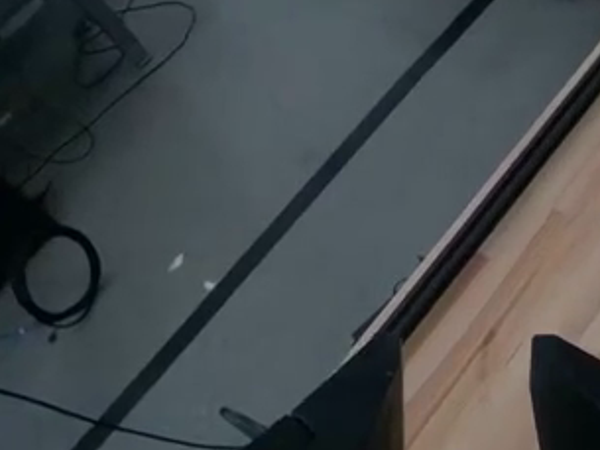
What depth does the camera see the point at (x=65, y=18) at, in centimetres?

277.4 centimetres.

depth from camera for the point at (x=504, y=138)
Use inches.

68.1 inches.

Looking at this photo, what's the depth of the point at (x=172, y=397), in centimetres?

176.1 centimetres.

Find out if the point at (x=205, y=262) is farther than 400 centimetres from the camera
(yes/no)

No.

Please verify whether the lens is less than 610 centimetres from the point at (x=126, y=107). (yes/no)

Yes.

